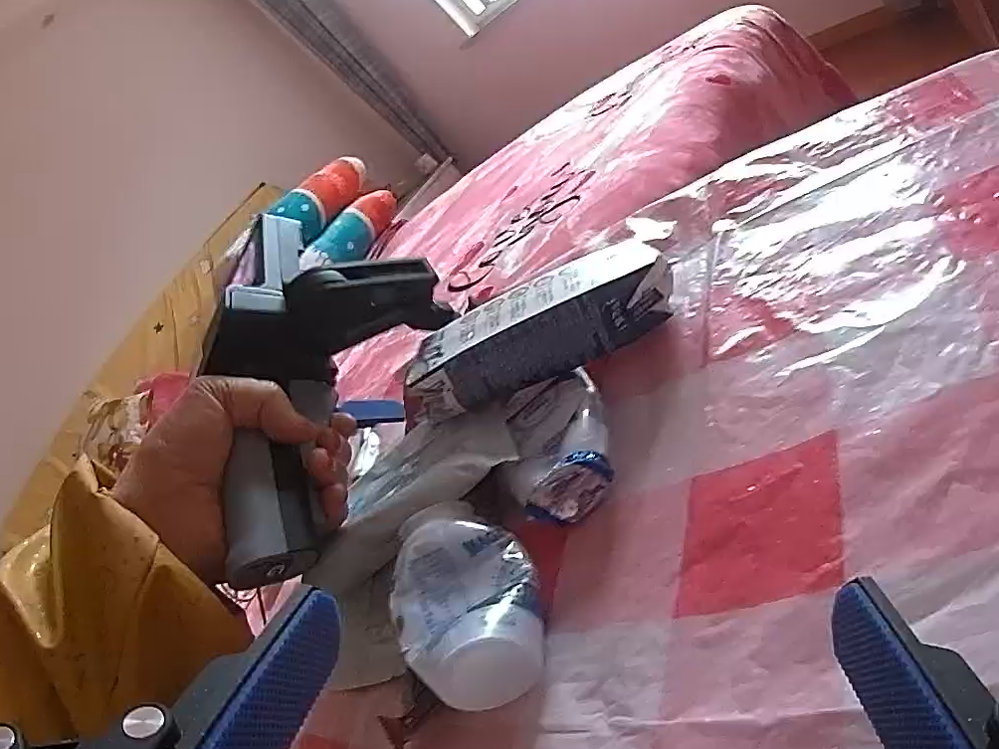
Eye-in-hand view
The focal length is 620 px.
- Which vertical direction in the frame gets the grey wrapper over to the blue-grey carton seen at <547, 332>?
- Up.
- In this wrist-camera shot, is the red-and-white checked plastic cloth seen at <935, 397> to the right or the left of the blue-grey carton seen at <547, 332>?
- Right.
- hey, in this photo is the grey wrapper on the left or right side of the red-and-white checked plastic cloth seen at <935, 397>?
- Left.
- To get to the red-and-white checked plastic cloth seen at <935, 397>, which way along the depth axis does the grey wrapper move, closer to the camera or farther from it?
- Closer.
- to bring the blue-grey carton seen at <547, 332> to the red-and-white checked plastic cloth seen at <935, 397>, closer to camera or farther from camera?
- Closer.
